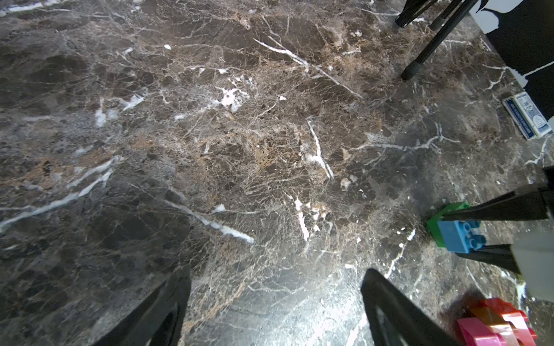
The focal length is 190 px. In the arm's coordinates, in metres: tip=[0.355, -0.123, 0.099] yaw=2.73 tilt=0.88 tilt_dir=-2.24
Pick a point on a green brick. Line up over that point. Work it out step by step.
Green brick: at (433, 229)
Spot straight below the gripper: (244, 265)
Offset right in the image ≈ 0.235 m
Offset up in the image ≈ 0.033 m
Image right, in the arm's axes = (cos(yaw), sin(yaw)) = (cos(2.73), sin(2.73)) = (-0.916, 0.400)
Image up, in the arm's axes = (-sin(yaw), cos(yaw)) = (-0.400, -0.916)
Move = offset right × image right + offset up × image up = 0.235 × (-0.916, 0.400) + 0.033 × (-0.400, -0.916) = (-0.228, 0.064) m
Target = tip + move = (0.355, -0.123) + (-0.228, 0.064) = (0.127, -0.059) m
Distance to move = √((-0.228)² + 0.064²) = 0.237 m
Lined up to begin with (within 0.02 m)? 0.237 ≥ 0.02, so no
